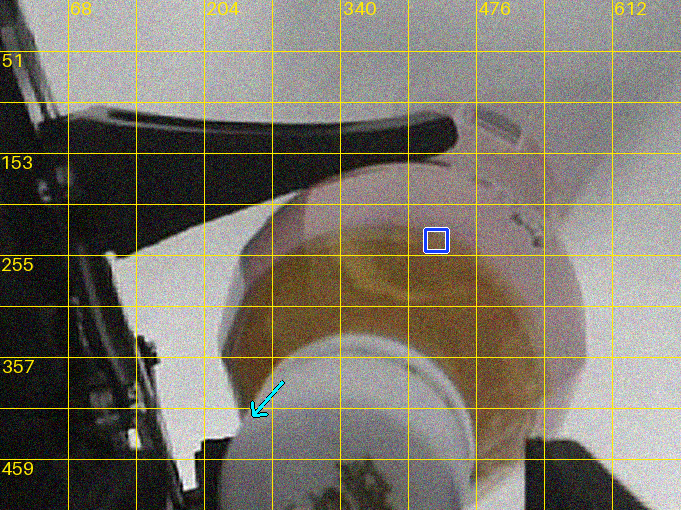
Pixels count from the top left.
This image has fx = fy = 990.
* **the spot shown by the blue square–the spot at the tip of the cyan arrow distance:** 5.4 centimeters
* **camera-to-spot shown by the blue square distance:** 17.2 centimeters
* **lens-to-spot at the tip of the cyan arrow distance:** 13.3 centimeters
